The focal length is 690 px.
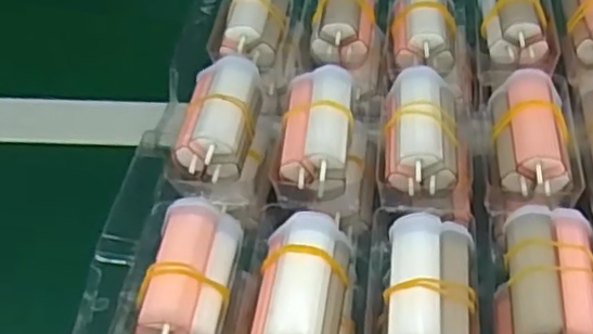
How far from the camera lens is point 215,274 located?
0.995 ft

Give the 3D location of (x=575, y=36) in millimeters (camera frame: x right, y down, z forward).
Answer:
(163, -77, 395)

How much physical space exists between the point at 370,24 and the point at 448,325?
0.218 metres

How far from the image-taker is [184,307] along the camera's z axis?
0.938ft

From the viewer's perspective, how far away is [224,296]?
30.0 centimetres

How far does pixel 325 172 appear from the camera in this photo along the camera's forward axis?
33.7cm

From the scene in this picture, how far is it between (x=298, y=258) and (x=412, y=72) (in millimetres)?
129

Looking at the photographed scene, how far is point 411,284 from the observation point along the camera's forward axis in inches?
10.73

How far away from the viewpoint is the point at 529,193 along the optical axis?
32.9 centimetres

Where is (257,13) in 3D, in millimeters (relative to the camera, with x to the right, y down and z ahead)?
(-23, -91, 417)

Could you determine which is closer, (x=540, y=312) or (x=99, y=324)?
(x=540, y=312)

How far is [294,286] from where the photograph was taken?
28.0 centimetres

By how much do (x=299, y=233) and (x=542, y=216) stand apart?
10.5cm

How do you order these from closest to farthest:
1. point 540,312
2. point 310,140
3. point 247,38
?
1. point 540,312
2. point 310,140
3. point 247,38

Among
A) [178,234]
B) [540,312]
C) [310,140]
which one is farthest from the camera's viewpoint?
[310,140]

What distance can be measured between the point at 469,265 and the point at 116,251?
0.506 ft

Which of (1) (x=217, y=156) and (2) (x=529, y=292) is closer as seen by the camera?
(2) (x=529, y=292)

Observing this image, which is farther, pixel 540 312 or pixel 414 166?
pixel 414 166

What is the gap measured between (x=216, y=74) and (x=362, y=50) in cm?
9.2

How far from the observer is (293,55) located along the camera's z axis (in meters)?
0.435

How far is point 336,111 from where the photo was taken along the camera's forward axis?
0.344 metres

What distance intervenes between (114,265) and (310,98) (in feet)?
0.414

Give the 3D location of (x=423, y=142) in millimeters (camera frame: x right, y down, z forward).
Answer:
(60, -12, 327)
